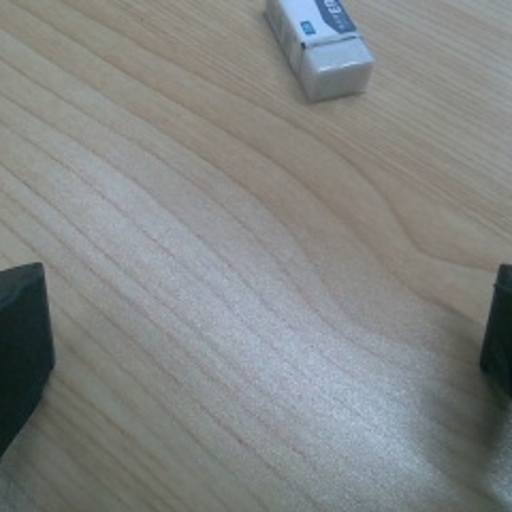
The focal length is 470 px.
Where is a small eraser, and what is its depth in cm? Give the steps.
Pixel: (314, 30)
Edges: (289, 58), (356, 25)
Size in pixels = sqrt((356 - 289)^2 + (58 - 25)^2) = 75 px
Real size ≈ 2.0 cm
Distance = focal length * real size / size in pixels = 470 * 2.0 / 75 = 12.5 cm
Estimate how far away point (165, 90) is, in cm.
13.4
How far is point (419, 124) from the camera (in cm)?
12.8
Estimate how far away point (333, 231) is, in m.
0.113
